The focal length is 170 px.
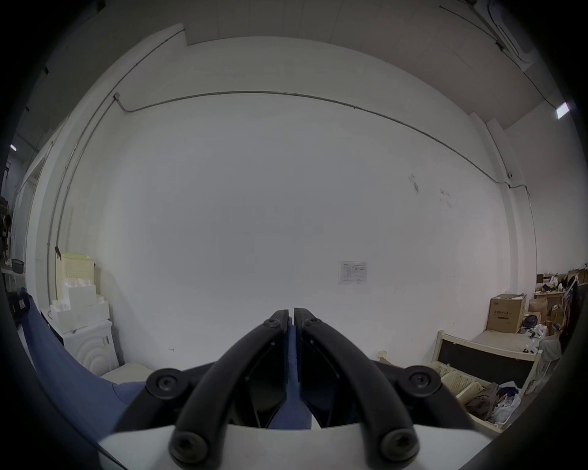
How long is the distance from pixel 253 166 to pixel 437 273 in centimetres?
189.9

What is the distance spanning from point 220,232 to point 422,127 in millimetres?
2733

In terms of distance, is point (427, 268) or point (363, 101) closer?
point (427, 268)

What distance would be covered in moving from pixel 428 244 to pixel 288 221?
132.8 cm

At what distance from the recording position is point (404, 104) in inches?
60.87

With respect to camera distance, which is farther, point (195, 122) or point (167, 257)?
point (195, 122)

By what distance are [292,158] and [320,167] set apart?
0.776 ft

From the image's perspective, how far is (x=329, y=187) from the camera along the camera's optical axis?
1.283 meters

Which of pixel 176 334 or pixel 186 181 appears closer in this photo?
pixel 176 334

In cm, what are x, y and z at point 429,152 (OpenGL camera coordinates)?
(170.7, 104.5, -159.5)

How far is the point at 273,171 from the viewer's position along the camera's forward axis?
124.4cm

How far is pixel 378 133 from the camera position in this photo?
150.7cm

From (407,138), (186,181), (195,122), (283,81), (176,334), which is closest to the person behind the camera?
(176,334)

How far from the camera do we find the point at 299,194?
1.238 metres

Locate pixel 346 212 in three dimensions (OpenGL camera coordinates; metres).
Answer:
(0.392, 0.170, -1.263)

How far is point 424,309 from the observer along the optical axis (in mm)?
1210

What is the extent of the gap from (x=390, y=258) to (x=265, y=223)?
995mm

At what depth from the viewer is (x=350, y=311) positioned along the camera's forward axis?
3.733 ft

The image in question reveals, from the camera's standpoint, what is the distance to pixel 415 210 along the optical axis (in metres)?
1.369

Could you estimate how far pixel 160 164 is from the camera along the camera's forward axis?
3.691 ft

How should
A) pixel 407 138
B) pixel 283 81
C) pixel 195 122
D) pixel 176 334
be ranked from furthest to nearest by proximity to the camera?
pixel 407 138 > pixel 283 81 > pixel 195 122 > pixel 176 334

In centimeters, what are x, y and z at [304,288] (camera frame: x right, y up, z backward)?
(7.1, -35.1, -112.8)

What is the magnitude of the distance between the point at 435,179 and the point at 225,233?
2221 millimetres
